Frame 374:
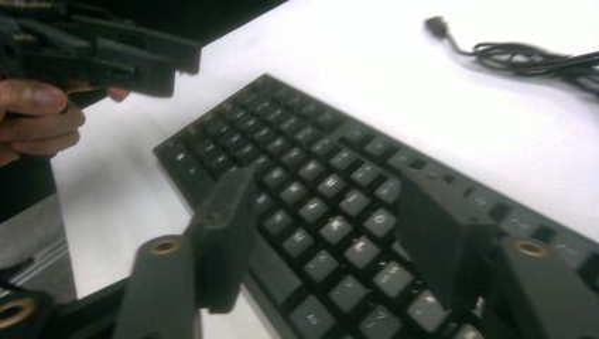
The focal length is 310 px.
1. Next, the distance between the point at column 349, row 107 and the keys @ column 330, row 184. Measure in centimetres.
10.5 cm
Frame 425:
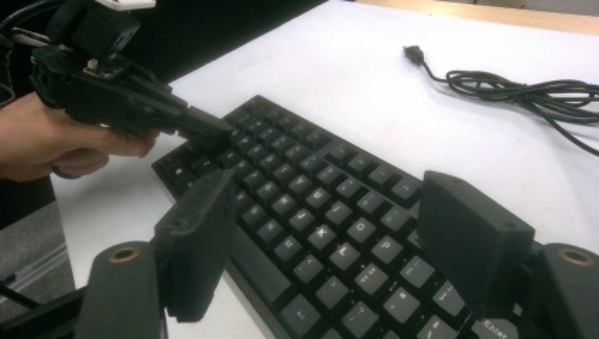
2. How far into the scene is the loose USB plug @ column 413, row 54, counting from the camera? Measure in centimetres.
33.8 cm
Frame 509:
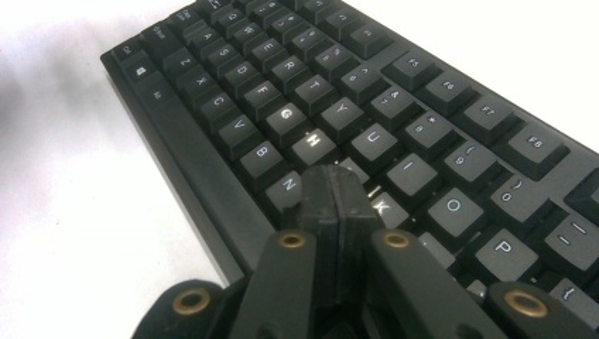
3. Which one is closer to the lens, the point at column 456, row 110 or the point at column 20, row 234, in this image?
the point at column 456, row 110
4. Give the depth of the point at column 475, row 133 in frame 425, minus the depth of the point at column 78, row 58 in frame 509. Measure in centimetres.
4.0 cm
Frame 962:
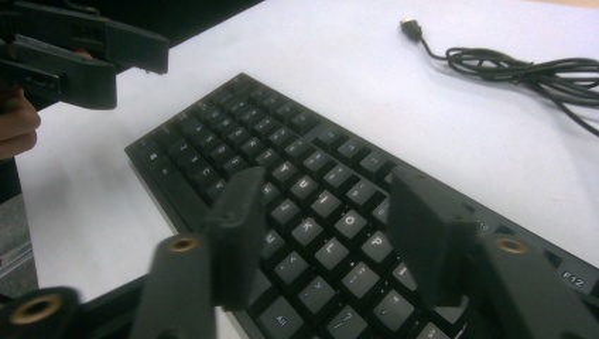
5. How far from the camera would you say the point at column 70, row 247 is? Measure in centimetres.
21.6 cm
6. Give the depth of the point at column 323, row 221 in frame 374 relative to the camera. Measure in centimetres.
17.1 cm
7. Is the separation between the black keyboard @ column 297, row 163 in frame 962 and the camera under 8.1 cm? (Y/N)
N
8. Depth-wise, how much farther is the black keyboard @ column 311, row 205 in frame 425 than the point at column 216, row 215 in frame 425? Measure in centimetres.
11.9 cm
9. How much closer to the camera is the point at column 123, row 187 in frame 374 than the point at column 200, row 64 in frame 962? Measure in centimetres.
10.2 cm
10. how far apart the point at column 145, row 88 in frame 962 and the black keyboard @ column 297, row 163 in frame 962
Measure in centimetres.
24.5 cm
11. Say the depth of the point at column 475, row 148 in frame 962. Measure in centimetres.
20.7 cm
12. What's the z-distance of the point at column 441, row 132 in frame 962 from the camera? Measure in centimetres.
22.3 cm
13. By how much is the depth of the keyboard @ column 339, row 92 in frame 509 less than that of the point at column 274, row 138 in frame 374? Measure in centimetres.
8.6 cm
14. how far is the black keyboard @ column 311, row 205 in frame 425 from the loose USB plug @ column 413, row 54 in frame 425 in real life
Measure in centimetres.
23.6 cm
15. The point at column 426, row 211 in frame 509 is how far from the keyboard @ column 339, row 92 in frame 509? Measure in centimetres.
6.6 cm
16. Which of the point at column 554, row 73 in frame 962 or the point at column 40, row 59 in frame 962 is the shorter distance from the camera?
the point at column 40, row 59 in frame 962
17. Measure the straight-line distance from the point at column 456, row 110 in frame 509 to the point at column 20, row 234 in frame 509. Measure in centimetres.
20.2 cm
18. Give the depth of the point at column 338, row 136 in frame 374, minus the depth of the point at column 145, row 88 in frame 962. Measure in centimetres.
-13.6 cm
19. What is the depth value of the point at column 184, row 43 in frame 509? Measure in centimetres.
17.1 cm
